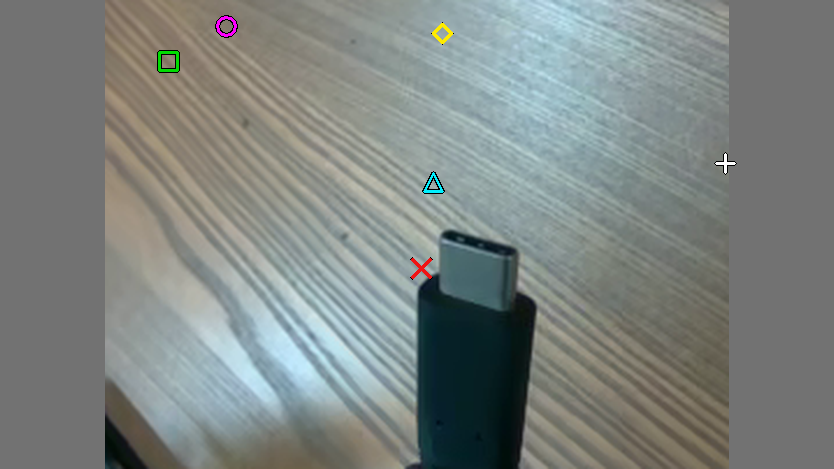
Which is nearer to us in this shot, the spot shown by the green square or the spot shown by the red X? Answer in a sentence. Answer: From the camera's viewpoint, the closer of the spot shown by the green square and the spot shown by the red X is the spot shown by the red X.
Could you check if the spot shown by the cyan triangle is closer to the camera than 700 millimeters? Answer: Yes
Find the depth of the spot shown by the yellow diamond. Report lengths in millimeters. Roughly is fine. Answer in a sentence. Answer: Looking through the camera, the spot shown by the yellow diamond is about 380 millimeters away.
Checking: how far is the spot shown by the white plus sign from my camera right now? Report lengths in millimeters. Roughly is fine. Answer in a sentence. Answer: The range from the camera to the spot shown by the white plus sign is 300 millimeters.
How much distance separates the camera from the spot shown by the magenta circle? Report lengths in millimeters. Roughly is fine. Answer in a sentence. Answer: Relative to the camera, the spot shown by the magenta circle sits at a depth of 464 millimeters.
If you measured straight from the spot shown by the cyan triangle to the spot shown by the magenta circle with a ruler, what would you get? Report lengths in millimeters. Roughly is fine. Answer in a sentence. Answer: From the spot shown by the cyan triangle to the spot shown by the magenta circle it is 184 millimeters.
